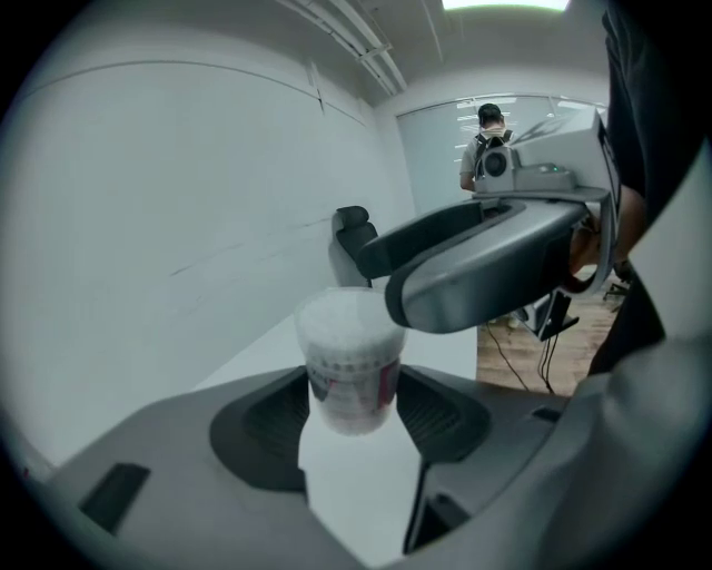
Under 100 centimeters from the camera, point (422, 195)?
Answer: no
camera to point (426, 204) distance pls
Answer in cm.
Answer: 217.4 centimeters
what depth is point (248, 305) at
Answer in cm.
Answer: 70.9 centimeters
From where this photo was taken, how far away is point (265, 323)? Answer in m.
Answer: 0.782 meters
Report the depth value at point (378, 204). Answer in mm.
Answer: 1897 millimeters
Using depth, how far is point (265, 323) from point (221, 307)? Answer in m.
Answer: 0.233 meters
